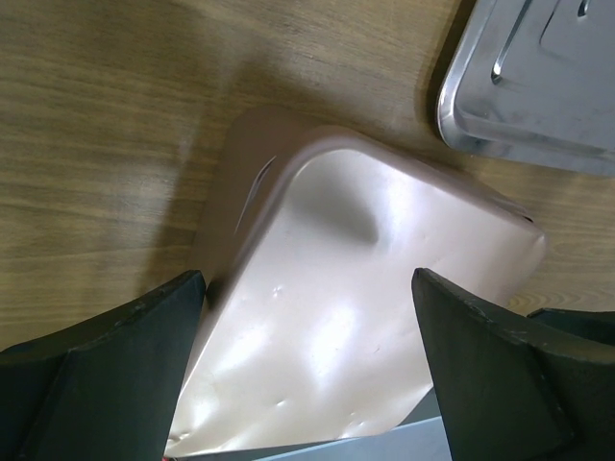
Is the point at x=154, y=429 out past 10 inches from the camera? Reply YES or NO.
NO
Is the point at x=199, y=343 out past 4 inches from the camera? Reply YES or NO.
YES
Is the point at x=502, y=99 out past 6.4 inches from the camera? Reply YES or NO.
YES
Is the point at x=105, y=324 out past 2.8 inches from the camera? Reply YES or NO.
YES
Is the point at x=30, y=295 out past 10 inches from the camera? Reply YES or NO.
NO
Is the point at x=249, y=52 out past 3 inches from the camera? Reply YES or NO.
YES
